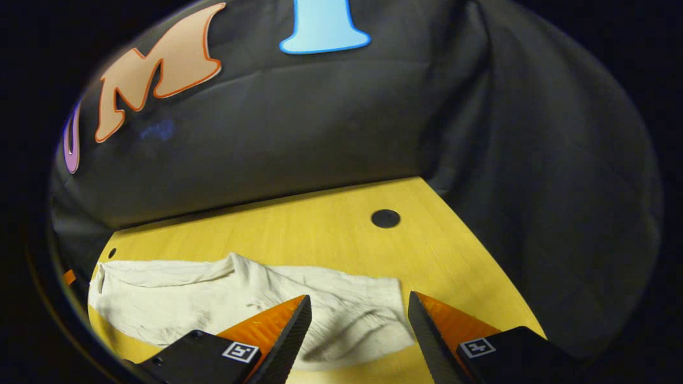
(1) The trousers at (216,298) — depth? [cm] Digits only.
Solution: 21.8
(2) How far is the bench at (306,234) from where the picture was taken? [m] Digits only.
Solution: 0.352
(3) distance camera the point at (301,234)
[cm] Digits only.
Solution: 35.3
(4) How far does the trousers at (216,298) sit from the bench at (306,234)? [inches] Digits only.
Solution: 7.9
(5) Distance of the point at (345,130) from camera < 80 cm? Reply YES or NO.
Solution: YES
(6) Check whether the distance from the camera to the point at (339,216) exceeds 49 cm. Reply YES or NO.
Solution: NO
